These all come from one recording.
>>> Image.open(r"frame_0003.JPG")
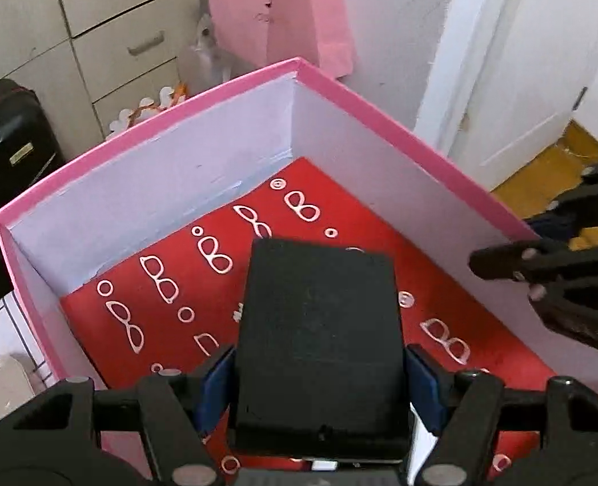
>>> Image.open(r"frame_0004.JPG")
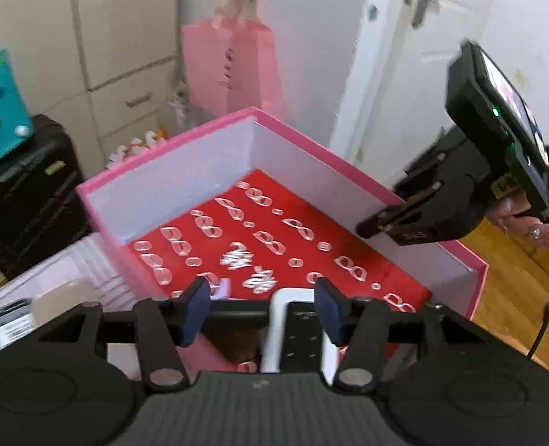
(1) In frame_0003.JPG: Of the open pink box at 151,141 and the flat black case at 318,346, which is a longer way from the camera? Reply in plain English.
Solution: Given the open pink box at 151,141 and the flat black case at 318,346, the farther one from the lens is the open pink box.
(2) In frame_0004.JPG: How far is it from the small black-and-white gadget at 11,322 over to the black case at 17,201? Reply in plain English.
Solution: The straight-line distance between the small black-and-white gadget at 11,322 and the black case at 17,201 is 53.5 centimeters.
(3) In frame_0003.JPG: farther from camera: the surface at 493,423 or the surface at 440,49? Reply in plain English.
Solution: In terms of distance to the camera, between the surface at 493,423 and the surface at 440,49 the larger belongs to the surface at 440,49.
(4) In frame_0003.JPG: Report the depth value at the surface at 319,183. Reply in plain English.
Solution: The surface at 319,183 lies at roughly 31.1 centimeters from the camera.
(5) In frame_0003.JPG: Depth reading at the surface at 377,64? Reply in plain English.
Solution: The surface at 377,64 is at a depth of 69.6 centimeters.
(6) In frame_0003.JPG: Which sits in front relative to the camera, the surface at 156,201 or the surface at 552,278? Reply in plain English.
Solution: Between the surface at 156,201 and the surface at 552,278, the one more in the foreground is the surface at 552,278.
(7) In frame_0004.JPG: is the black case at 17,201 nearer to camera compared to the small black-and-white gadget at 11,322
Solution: No
